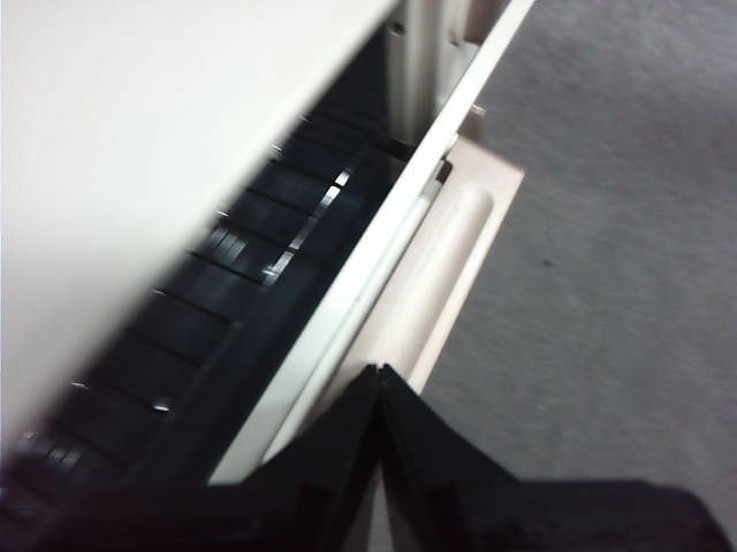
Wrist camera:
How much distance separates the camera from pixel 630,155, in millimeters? 389
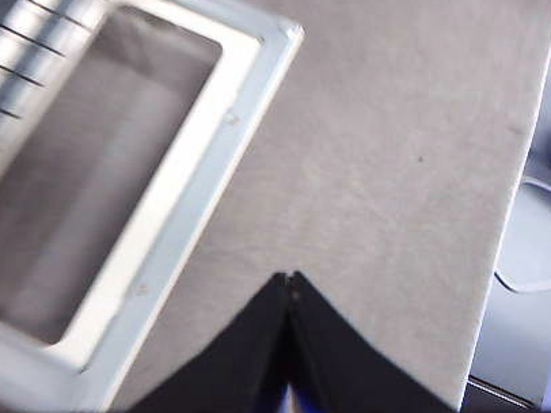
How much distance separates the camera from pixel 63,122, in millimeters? 437
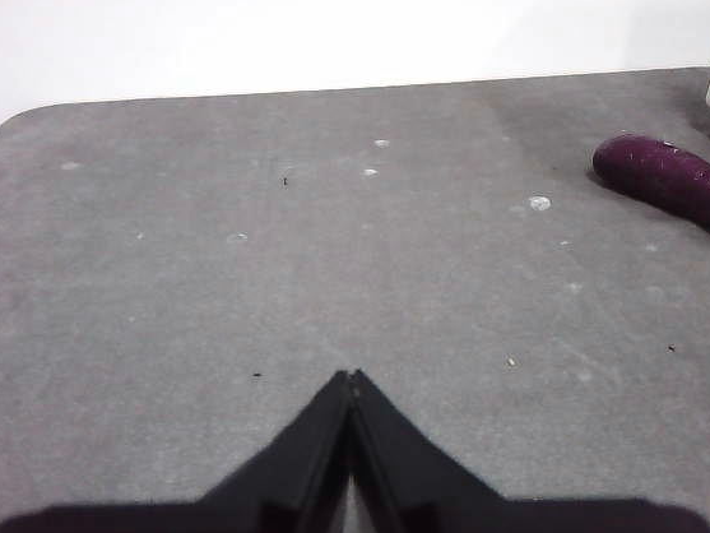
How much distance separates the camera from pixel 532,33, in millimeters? 712
